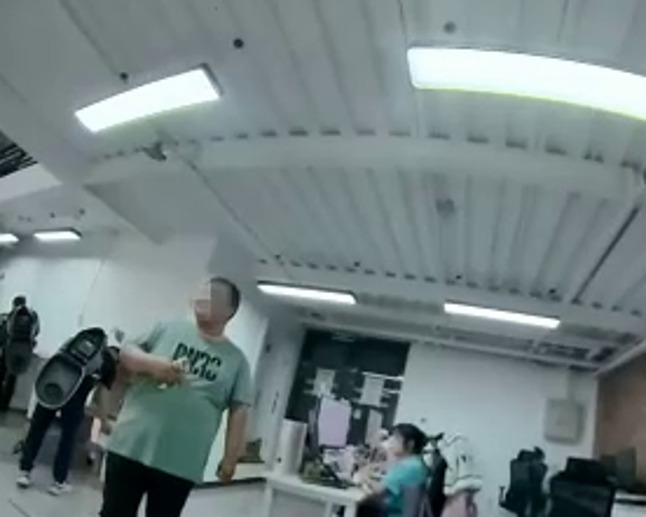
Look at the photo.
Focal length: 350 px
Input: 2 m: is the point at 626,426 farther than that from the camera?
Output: yes
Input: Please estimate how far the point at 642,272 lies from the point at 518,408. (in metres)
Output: 2.48 m
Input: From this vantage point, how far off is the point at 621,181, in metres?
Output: 1.62 m
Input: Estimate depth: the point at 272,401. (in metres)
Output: 5.20 m
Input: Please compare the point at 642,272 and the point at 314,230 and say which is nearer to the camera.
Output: the point at 642,272
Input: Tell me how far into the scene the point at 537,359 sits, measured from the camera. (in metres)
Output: 3.99 m
